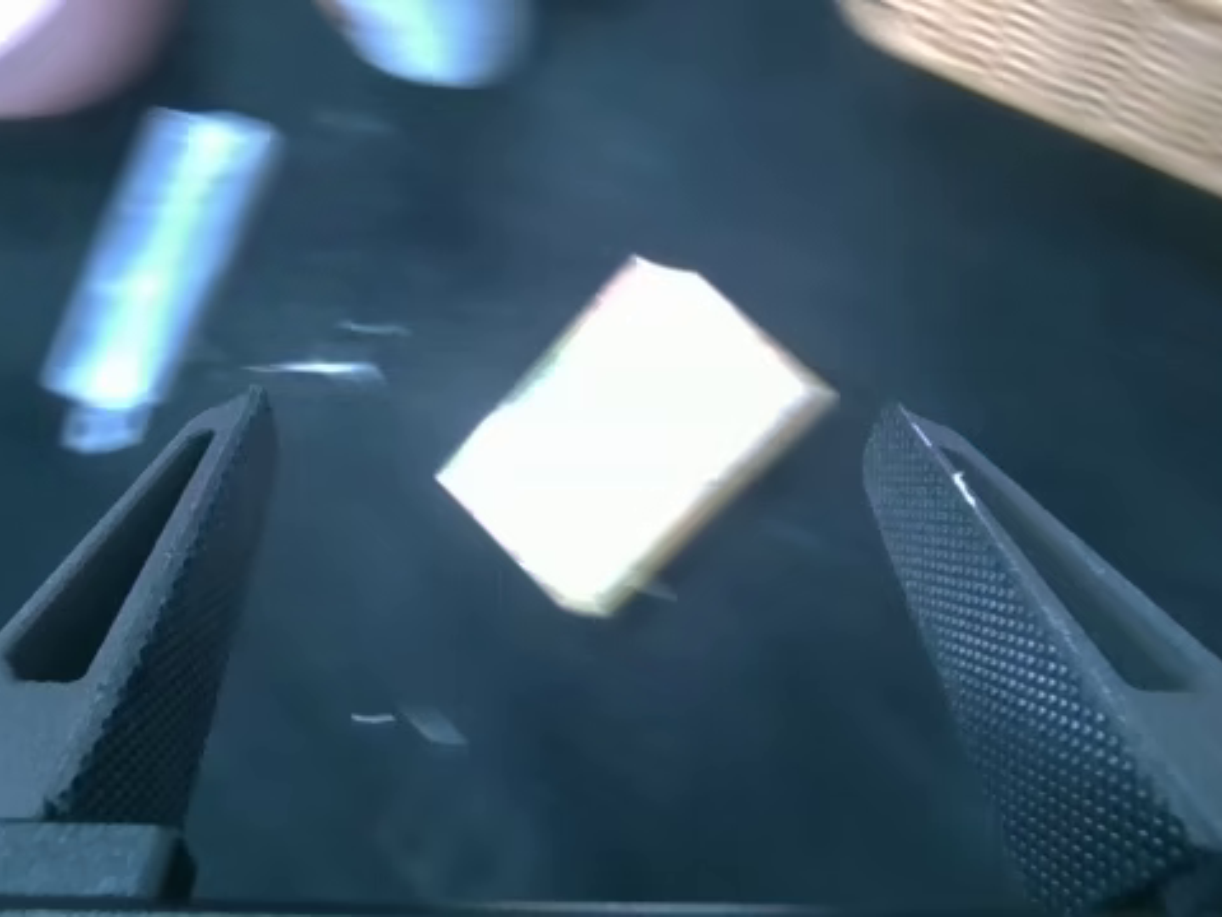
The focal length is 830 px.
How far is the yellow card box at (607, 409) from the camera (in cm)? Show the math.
Physical size ≈ 7.3 cm
Endpoints: (551, 353), (711, 513)
Size in the image = √((711 − 551)² + (513 − 353)²) = 226 px
Depth = focal length × physical size / size in the image = 830 × 7.3 / 226 = 26.8 cm
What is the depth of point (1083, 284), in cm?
23.4
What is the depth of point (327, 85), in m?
0.346
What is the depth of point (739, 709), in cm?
24.9
